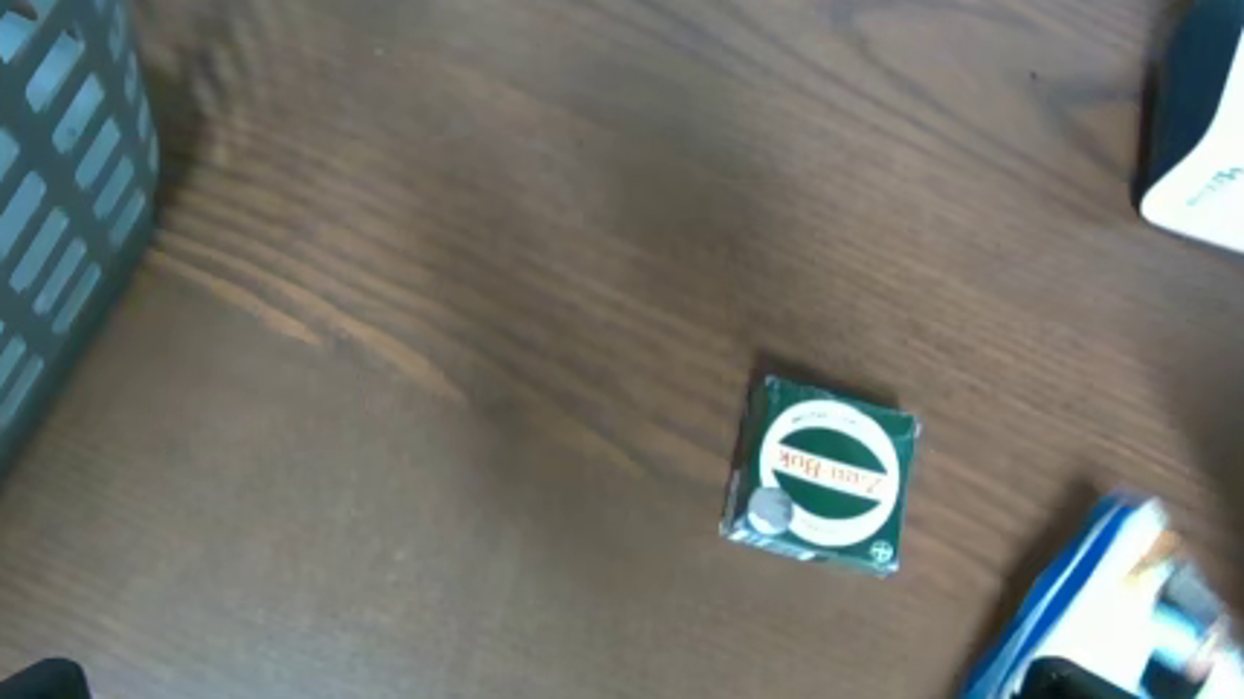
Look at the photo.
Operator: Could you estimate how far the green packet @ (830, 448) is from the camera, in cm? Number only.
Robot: 35.9
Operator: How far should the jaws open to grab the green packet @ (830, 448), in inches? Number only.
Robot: 2.5
